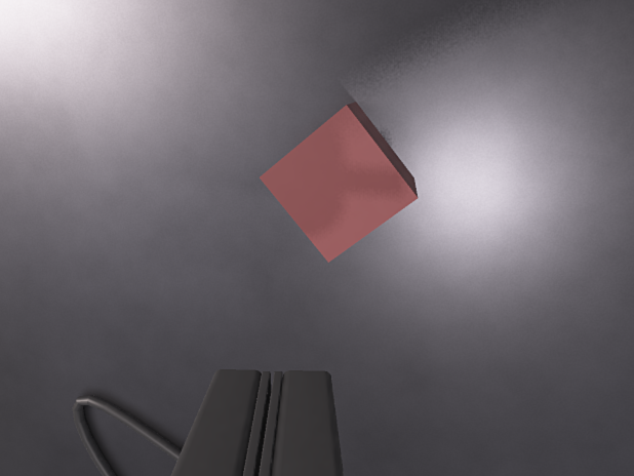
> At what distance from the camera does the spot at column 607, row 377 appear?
0.235 m
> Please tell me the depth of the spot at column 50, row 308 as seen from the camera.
0.276 m
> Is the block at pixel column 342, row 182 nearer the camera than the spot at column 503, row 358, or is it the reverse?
the block at pixel column 342, row 182
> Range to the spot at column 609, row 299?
0.224 m
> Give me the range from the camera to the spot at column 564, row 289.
0.226 m
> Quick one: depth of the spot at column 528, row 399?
0.245 m
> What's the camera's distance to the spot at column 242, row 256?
0.247 m
